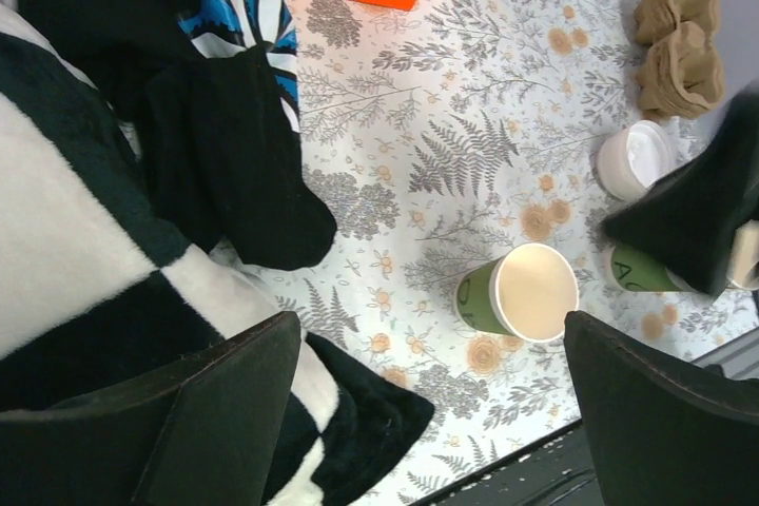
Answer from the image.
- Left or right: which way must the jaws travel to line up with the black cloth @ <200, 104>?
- Left.
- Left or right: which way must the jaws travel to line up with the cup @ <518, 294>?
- Right.
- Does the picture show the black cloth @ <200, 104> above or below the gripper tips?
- Above.
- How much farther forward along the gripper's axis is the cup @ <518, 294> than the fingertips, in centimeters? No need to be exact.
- 17 cm.
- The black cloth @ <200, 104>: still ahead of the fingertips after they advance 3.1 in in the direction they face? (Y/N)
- Y.
